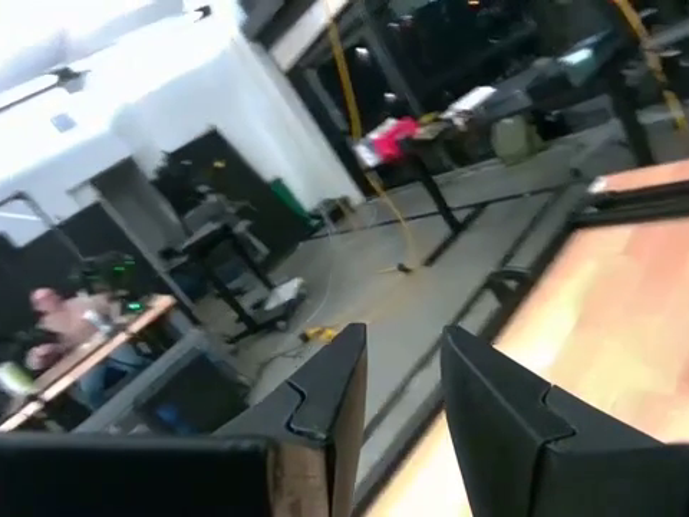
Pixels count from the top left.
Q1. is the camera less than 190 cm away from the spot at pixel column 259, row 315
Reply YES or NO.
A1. NO

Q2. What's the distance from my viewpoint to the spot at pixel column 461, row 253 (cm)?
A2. 311 cm

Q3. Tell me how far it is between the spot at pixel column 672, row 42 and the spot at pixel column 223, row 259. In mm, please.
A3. 3736 mm

